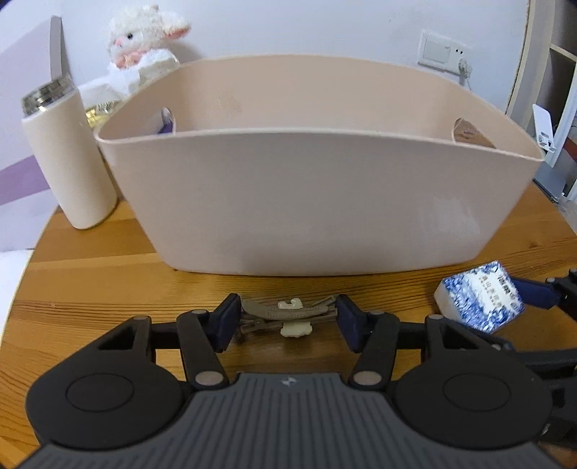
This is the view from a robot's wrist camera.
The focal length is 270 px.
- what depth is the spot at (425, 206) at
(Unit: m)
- approximately 0.130 meters
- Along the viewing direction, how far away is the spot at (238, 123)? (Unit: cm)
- approximately 28.7 centimeters
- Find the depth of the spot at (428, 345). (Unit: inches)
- approximately 2.9 inches
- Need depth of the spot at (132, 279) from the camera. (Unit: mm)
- approximately 191 millimeters
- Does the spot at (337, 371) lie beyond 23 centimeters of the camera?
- no
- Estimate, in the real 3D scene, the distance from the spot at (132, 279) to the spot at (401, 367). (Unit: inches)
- approximately 8.2 inches
